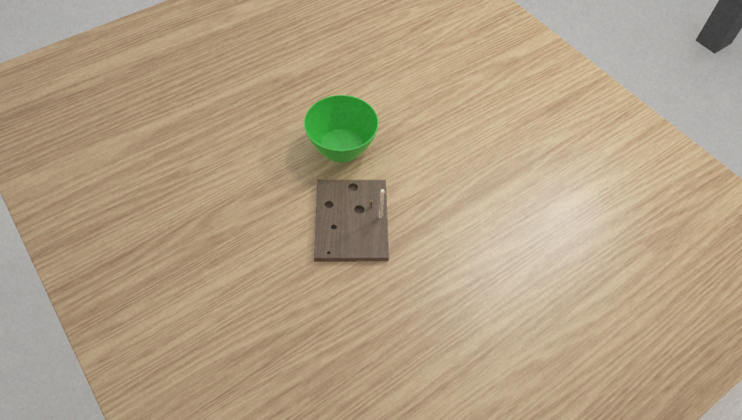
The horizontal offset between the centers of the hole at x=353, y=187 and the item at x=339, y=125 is 3.7 inches.
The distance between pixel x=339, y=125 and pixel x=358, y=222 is 7.9 inches.
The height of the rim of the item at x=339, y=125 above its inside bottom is 2.3 inches.
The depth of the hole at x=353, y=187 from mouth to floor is 0.3 inches.
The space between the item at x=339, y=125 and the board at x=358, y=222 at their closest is 1.3 inches.
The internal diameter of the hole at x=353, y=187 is 0.6 inches.
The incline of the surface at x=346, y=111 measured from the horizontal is 67 deg.
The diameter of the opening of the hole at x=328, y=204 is 0.5 inches.
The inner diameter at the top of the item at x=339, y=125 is 4.6 inches.
